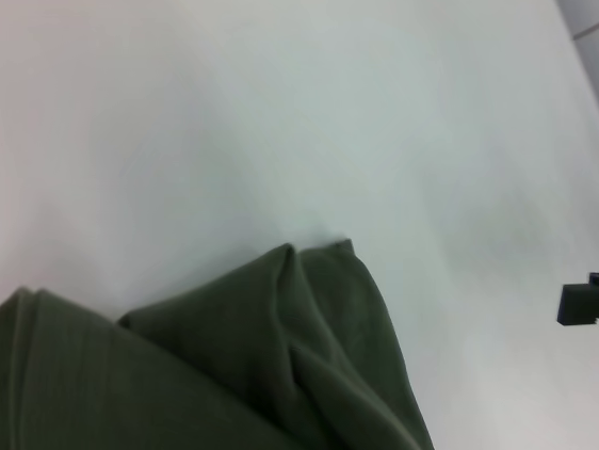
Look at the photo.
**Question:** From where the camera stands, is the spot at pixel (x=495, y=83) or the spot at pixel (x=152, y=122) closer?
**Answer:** the spot at pixel (x=152, y=122)

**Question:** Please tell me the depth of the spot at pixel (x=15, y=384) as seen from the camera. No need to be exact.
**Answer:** 24 centimetres

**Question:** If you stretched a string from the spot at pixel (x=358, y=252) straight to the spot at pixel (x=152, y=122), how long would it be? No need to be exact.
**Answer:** 14 centimetres

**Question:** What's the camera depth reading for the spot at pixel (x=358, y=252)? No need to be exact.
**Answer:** 38 centimetres

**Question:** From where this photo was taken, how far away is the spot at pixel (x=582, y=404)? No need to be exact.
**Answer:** 49 centimetres

